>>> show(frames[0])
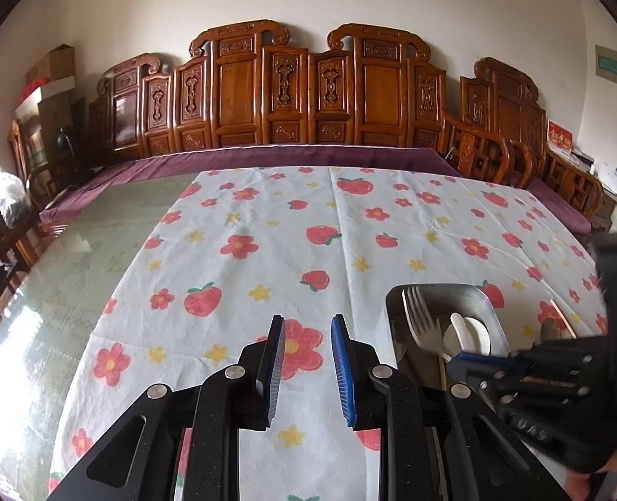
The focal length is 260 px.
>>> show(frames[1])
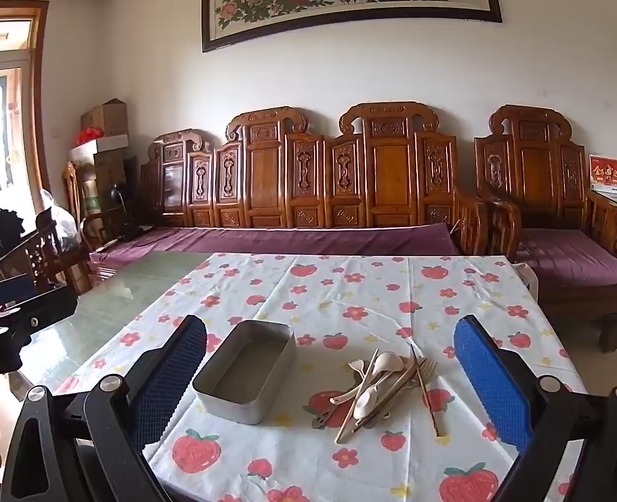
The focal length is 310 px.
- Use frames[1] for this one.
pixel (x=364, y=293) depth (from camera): 75.8 centimeters
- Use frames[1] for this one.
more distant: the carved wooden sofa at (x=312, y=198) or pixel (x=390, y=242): the carved wooden sofa at (x=312, y=198)
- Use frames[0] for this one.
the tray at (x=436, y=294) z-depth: 24.6 centimeters
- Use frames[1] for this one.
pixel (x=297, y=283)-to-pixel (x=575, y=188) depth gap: 31.3 centimeters
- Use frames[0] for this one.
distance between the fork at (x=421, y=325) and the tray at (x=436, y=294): 5.1 centimeters
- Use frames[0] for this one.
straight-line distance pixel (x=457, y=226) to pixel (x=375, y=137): 88.6 centimeters
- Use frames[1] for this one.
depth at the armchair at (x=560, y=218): 120.9 centimeters
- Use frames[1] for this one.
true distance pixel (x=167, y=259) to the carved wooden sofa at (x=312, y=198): 84.7 centimeters
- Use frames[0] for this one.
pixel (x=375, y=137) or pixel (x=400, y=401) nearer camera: pixel (x=400, y=401)
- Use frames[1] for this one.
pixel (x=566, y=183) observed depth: 117.0 centimeters
